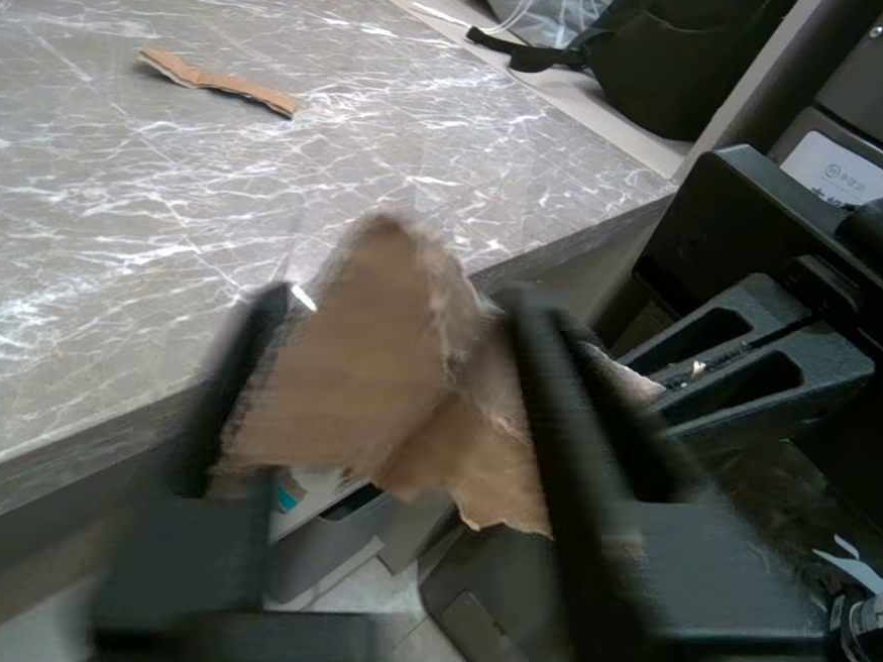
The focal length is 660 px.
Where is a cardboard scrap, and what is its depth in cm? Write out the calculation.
Location: (188, 77)
Endpoints: (140, 56), (294, 111)
Size in the image = √((294 − 140)² + (111 − 56)²) = 164 px
Actual size ≈ 13.7 cm
Depth = focal length × actual size ÷ size in the image = 660 × 13.7 ÷ 164 = 55.1 cm
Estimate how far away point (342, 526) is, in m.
0.940
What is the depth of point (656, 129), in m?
0.811
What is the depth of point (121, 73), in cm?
55.1
